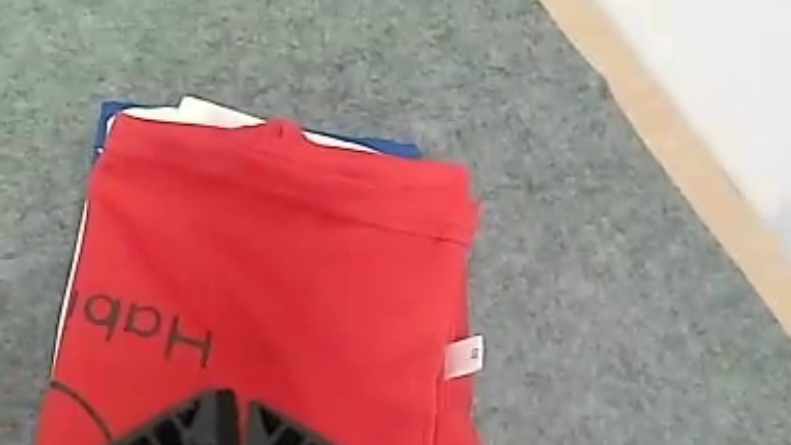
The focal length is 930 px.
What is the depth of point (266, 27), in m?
0.47
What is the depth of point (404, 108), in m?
0.47
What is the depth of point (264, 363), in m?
0.34
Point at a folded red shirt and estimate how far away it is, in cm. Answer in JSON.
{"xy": [266, 330], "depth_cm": 34.5}
